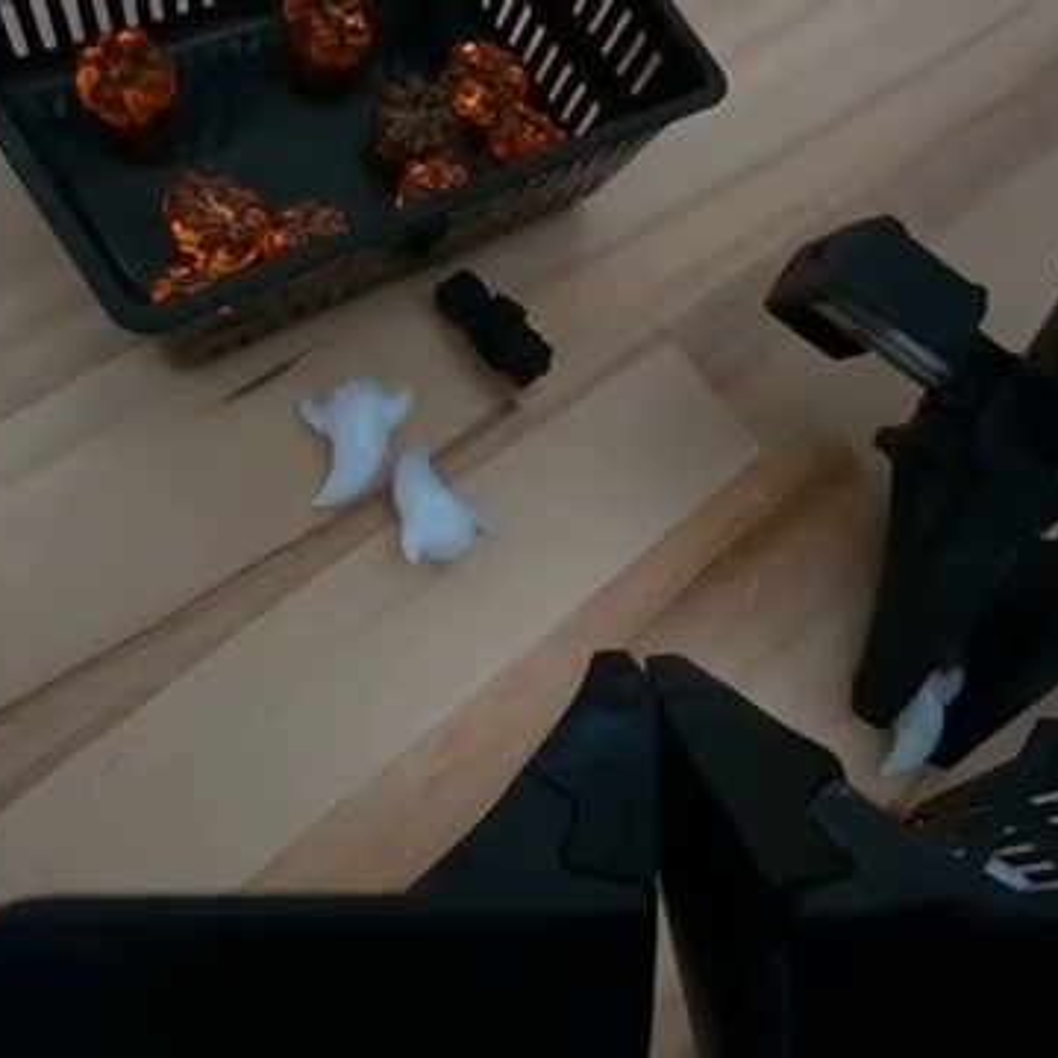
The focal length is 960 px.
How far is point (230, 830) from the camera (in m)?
0.198
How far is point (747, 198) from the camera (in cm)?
29.7
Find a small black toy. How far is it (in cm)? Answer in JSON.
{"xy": [474, 310], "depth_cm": 24.2}
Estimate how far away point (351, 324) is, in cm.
24.1
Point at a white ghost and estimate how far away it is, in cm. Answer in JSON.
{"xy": [357, 415], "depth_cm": 22.6}
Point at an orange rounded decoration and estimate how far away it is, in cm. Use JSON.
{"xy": [121, 69], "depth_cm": 23.1}
